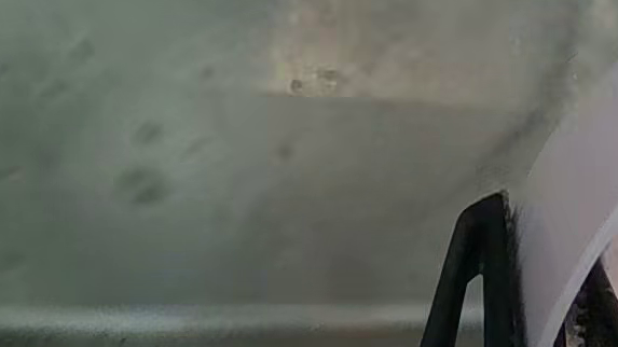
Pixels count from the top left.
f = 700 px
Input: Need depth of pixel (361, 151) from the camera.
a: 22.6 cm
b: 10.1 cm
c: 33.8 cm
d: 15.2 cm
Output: c
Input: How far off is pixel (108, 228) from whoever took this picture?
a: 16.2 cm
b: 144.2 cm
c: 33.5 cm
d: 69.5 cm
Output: c
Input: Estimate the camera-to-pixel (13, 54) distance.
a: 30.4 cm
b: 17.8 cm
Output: a
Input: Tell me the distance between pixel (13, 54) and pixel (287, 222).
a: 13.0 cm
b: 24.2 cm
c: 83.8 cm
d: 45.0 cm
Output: a
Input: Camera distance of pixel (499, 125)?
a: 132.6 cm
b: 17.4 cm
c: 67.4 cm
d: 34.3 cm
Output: d
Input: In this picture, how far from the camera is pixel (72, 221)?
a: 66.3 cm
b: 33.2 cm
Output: b
